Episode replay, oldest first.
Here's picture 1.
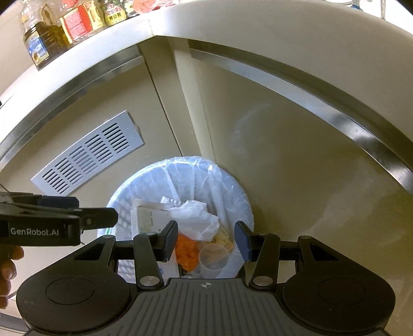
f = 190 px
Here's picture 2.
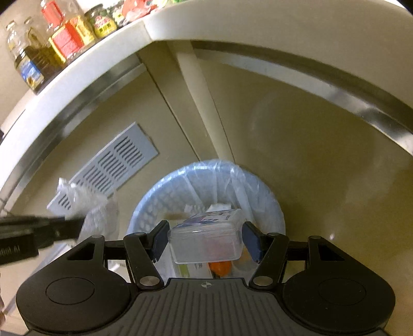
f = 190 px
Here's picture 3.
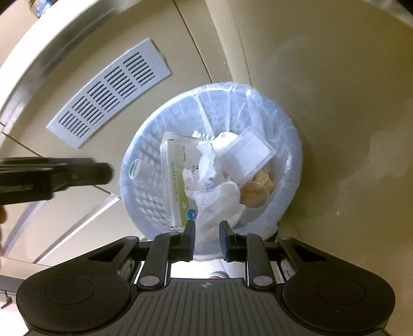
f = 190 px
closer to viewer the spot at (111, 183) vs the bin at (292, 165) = The bin at (292, 165)
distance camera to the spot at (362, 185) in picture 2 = 11.5 cm
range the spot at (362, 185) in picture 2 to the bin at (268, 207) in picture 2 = 15.0 cm
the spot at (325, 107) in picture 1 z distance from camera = 9.7 cm
